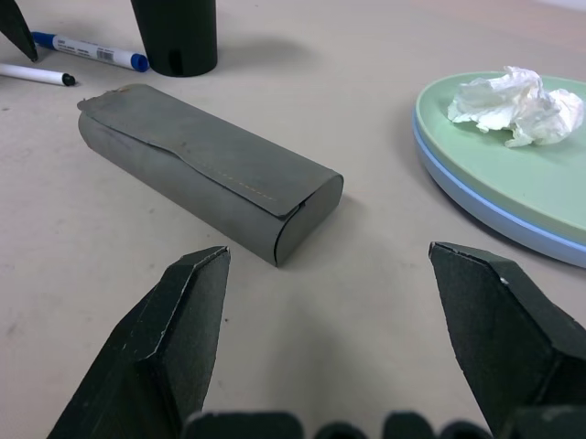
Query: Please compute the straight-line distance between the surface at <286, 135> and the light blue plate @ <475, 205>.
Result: About 12.3 cm.
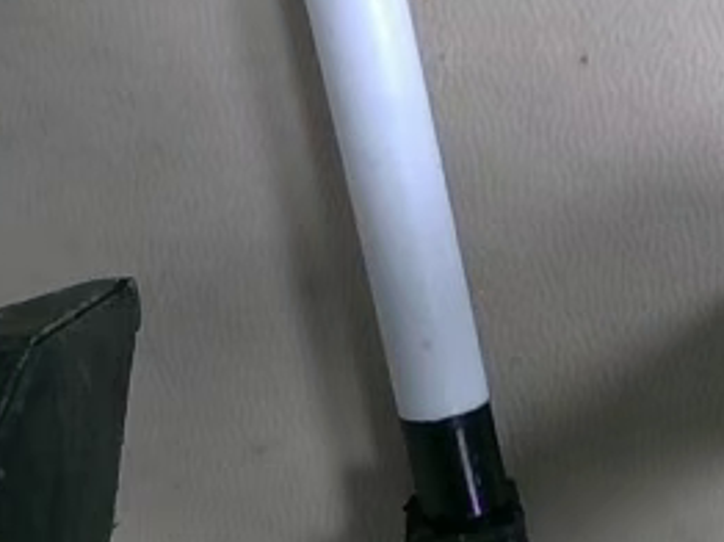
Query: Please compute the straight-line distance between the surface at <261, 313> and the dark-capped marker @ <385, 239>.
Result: About 1.6 cm.
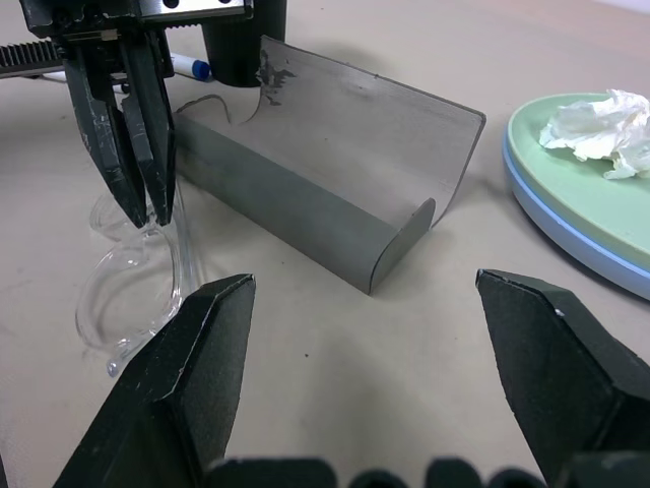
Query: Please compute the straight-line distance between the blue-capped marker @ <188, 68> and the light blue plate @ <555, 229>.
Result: About 26.9 cm.
